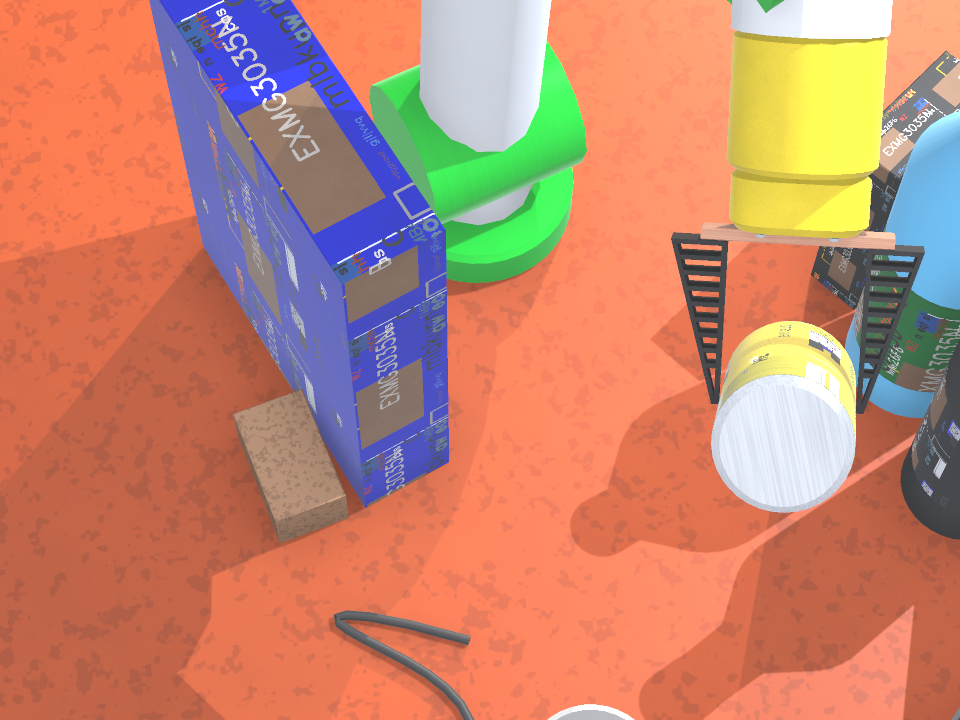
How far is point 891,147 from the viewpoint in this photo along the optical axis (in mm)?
1339

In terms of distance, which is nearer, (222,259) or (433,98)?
(433,98)

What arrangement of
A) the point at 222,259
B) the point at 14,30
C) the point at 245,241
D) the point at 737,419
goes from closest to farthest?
1. the point at 737,419
2. the point at 245,241
3. the point at 222,259
4. the point at 14,30

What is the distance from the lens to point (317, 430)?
55.30 inches

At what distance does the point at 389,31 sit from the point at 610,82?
0.516 ft

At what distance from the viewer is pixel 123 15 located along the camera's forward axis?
5.179ft

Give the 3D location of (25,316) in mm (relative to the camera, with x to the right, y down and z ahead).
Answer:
(-295, -28, 1479)

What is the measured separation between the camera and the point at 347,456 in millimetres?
1389

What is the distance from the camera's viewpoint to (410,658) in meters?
1.38

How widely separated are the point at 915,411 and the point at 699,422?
0.449ft

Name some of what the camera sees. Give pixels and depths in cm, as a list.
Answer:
- can (786,418): 104.1 cm

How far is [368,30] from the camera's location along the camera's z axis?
61.99 inches

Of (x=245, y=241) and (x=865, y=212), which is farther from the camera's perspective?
(x=245, y=241)

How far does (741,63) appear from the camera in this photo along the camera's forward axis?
1.05 m

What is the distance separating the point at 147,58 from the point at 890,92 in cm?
51.0

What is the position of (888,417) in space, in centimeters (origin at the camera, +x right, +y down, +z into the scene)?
(26.1, 3.7, 145.3)

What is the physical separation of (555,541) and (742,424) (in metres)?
0.39

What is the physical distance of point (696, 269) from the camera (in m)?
1.09
